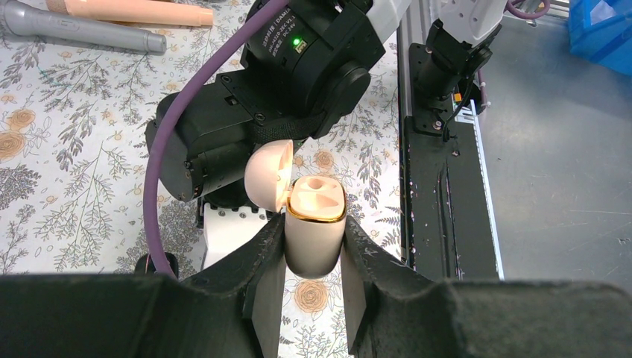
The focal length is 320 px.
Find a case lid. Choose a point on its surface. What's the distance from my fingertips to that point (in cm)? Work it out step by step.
Where the fingertips would meet: pixel (312, 222), depth ≈ 14.9 cm
Case lid: pixel (268, 175), depth ≈ 11.4 cm
Forward = object depth - fingertip depth = 11.4 - 14.9 = -3.5 cm
Right of the fingertips ≈ -1.5 cm
Down from the fingertips ≈ -2.1 cm
Distance = √(forward² + right² + down²) = √((-3.5)² + (-1.5)² + (-2.1)²) = 4.3 cm
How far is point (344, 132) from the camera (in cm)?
49.4
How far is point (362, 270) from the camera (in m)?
0.08
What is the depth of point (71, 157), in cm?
40.7
